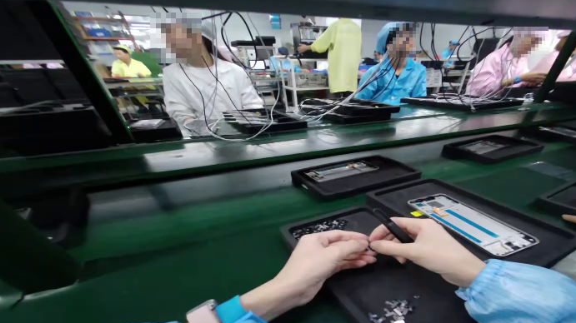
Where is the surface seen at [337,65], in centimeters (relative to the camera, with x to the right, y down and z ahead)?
(57.3, -135.4, 321.3)

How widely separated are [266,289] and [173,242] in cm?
22.8

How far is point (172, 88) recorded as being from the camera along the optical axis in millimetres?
1478

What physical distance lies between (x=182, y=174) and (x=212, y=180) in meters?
0.10

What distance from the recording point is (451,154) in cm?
66.3

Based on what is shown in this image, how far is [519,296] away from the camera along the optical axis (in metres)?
0.14

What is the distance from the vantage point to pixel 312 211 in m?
0.44

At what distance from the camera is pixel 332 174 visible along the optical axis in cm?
57.4

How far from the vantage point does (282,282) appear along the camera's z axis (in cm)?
19.1

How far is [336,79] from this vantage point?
3.12 m

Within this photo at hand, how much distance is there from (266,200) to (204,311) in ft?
1.11

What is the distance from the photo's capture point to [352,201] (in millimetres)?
462

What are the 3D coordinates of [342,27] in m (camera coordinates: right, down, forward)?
(0.589, -1.757, 3.088)

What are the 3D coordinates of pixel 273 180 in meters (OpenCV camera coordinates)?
(-0.030, 0.059, 0.608)

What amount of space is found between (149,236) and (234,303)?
0.26 m

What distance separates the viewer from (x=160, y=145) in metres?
0.96
